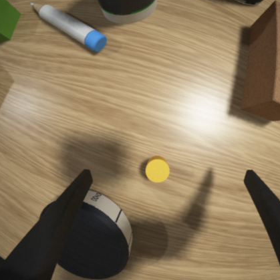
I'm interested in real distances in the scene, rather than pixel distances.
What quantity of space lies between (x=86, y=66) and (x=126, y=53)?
3.9 cm

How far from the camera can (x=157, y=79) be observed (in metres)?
0.15

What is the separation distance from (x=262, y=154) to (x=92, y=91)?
172mm

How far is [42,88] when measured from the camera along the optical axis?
0.515 feet

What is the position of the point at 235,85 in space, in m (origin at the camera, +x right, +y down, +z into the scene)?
(0.086, -0.051, 0.140)

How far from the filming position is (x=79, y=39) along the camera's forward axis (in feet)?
0.46

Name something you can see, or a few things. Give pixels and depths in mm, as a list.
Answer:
- box (278, 66): 87 mm
- can (96, 239): 120 mm
- cap (157, 169): 127 mm
- marker (71, 27): 136 mm

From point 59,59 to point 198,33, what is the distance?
140 mm

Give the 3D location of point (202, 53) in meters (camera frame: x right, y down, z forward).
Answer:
(0.055, -0.080, 0.142)

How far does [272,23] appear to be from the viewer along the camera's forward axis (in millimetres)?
92

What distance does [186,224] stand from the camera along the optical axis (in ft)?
0.49

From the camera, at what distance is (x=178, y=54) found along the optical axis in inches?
5.67

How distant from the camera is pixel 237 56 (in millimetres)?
139

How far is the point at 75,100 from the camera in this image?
0.505 ft

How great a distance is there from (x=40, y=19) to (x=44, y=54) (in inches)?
2.26
